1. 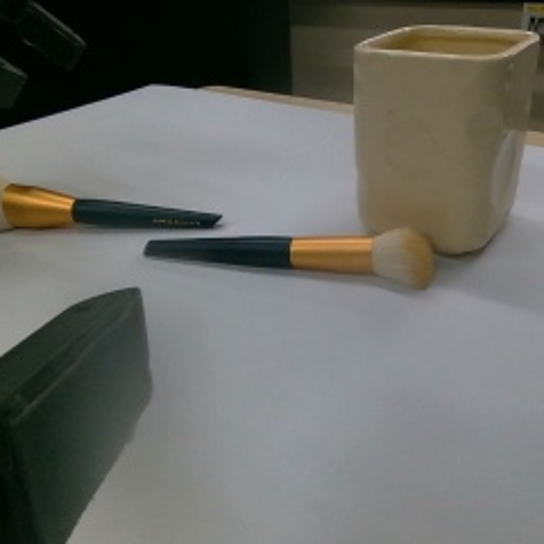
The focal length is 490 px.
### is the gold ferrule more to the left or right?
left

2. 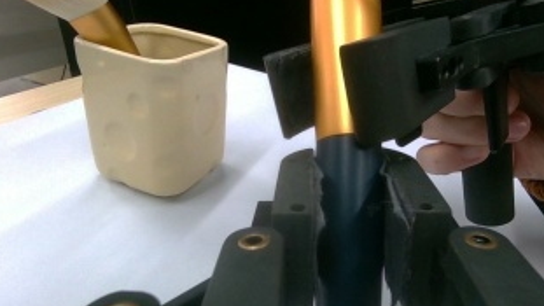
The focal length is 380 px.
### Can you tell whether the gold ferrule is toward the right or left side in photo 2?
left

